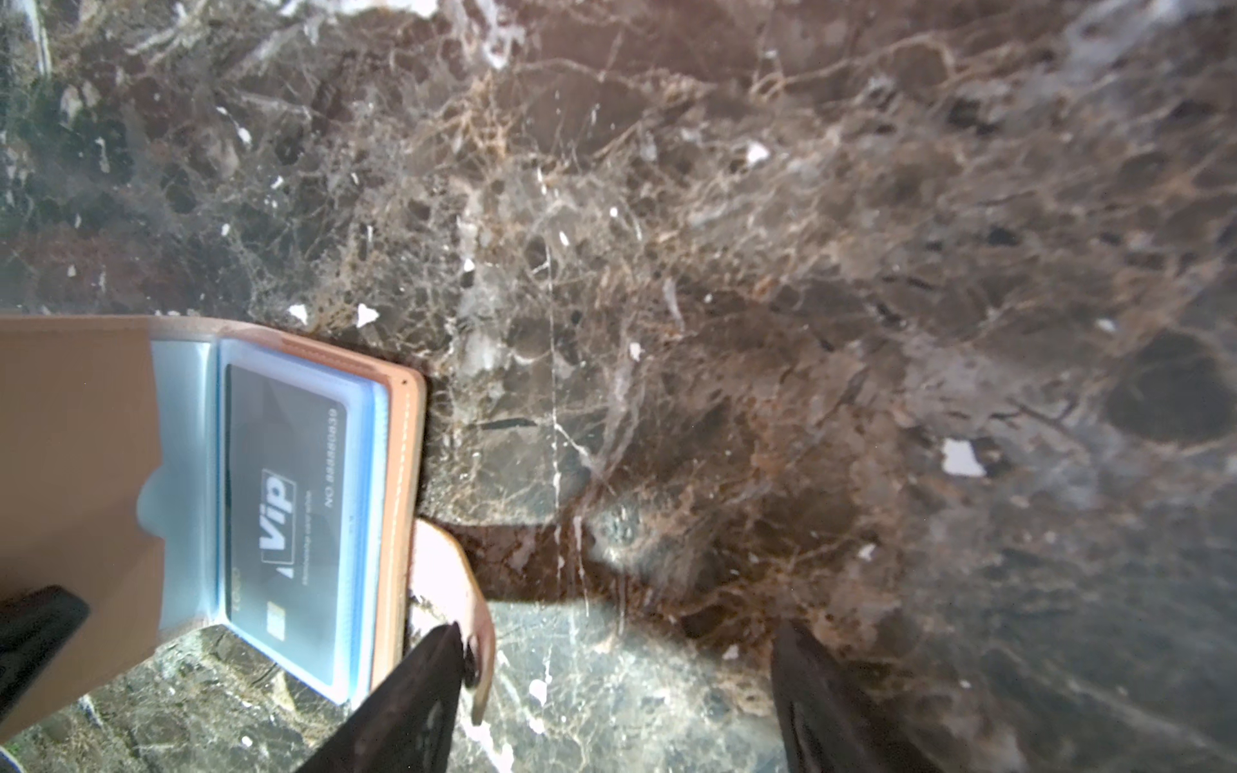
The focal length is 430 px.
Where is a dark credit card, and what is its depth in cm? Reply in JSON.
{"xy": [285, 471], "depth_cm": 12.8}
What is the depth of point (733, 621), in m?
0.100
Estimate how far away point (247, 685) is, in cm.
16.9
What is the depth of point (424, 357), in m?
0.122
